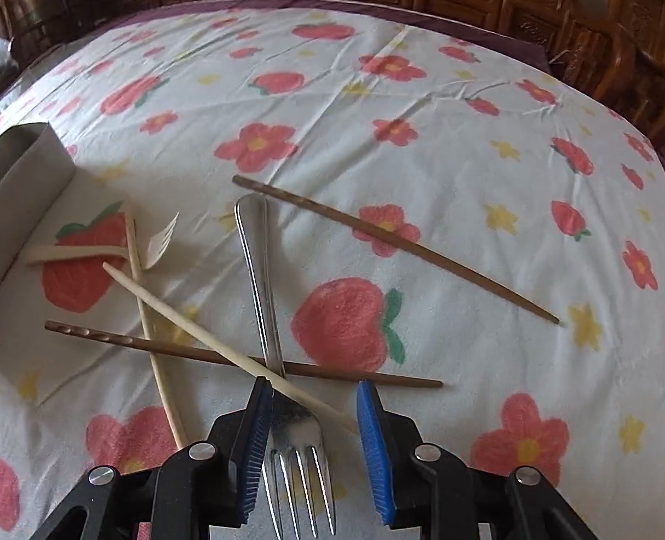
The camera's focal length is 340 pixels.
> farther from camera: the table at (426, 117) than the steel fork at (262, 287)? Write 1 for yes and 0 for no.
1
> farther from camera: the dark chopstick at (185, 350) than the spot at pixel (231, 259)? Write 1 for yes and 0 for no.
0
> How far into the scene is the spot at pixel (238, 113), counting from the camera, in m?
0.248 m
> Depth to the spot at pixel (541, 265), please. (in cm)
17.7 cm
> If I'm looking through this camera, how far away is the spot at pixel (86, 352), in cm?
14.3 cm
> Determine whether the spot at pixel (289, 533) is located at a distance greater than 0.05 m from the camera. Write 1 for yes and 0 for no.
1
